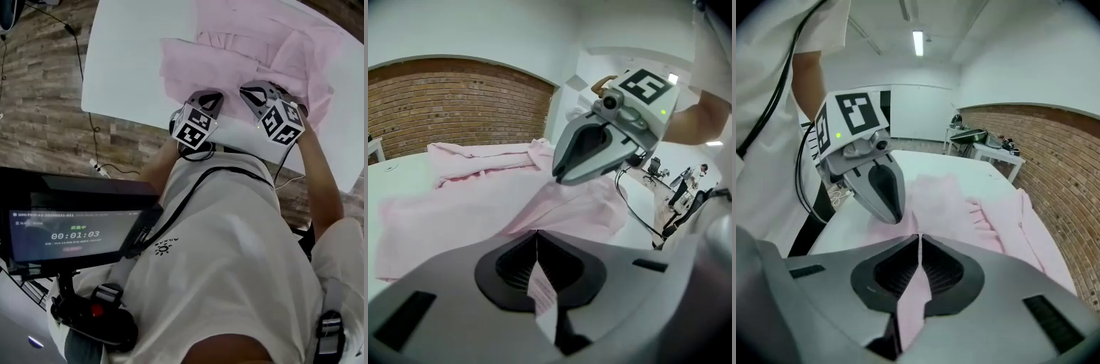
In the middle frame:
What's farther from the viewpoint: the fabric at (471, 206) or the spot at pixel (519, 119)?

spot at pixel (519, 119)

What is the direct line distance between the spot at pixel (541, 113) and the fabric at (471, 206) in m? Leave out the unit.

1.748

Need depth of the spot at pixel (541, 113) from the camera. Measure in m. Leave out the unit.

1.494

depth of the spot at pixel (437, 157)
Measure in m. Leave out the unit.

0.212

Calculate the distance from the spot at pixel (465, 178) to the spot at pixel (559, 102). Measure in m. Leave out the unit.

1.720

Say how much deeper the spot at pixel (559, 102) sits than the spot at pixel (455, 139). Measure in m. Leave out the unit.

0.529

Which of these two is further from the camera: the spot at pixel (534, 102), the spot at pixel (465, 178)?

spot at pixel (534, 102)

